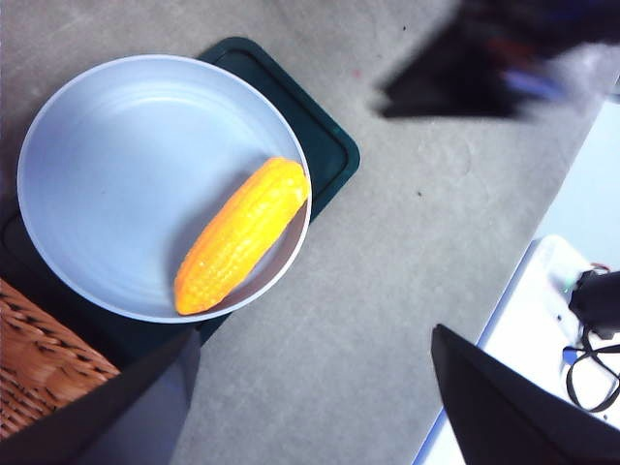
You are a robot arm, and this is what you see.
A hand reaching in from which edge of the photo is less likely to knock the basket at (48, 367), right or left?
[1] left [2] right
2
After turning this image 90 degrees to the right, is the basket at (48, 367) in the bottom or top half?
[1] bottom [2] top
2
